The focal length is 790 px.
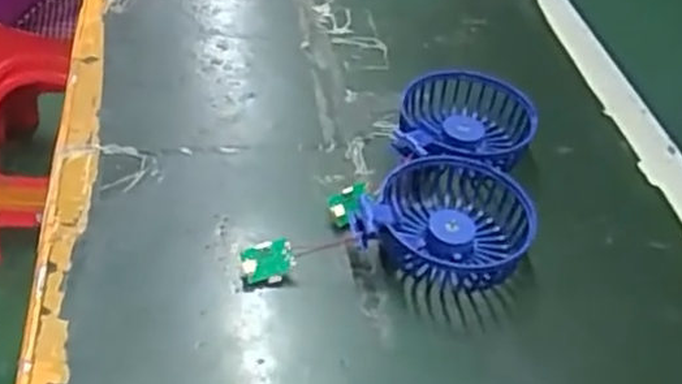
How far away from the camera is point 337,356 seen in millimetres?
432

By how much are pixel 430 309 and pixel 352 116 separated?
0.557 feet

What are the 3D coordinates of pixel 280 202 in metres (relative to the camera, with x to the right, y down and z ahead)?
(-0.040, 0.006, 0.513)

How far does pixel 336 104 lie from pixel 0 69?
0.698 meters

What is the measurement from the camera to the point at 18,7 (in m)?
0.945

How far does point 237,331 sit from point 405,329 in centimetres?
9.3

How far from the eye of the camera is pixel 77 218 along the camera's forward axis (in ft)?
1.580

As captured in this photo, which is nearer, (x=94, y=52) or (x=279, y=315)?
(x=279, y=315)

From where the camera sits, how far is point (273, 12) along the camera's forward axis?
66.4 cm

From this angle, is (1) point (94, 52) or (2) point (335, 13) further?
(2) point (335, 13)

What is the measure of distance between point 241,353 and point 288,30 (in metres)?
0.305

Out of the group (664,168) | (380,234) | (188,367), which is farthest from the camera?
(664,168)

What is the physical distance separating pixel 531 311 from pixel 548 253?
0.138ft

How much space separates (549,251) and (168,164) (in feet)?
0.809

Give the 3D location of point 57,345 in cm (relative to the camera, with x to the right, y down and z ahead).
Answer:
(-15.3, 8.3, 42.0)

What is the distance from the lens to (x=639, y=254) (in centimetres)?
49.5

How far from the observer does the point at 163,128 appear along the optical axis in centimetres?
53.7

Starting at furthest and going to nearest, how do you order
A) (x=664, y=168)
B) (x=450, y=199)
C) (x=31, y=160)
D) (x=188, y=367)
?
(x=31, y=160) → (x=664, y=168) → (x=450, y=199) → (x=188, y=367)

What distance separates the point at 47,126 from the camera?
4.808ft

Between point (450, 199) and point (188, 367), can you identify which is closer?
point (188, 367)

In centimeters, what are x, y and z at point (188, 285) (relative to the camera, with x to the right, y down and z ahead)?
(-8.9, 5.4, 45.5)

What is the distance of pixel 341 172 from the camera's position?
0.535m

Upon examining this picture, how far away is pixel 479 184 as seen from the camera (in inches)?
20.26
